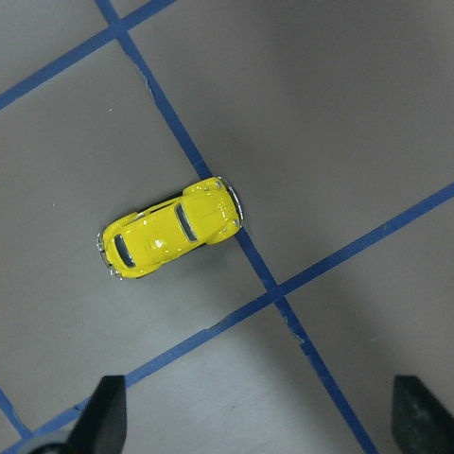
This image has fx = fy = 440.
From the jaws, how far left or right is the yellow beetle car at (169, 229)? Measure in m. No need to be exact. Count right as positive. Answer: -0.05
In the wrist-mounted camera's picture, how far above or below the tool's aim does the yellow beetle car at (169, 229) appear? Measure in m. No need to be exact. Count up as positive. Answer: +0.04
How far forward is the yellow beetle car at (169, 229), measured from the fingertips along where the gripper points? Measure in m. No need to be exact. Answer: 0.16
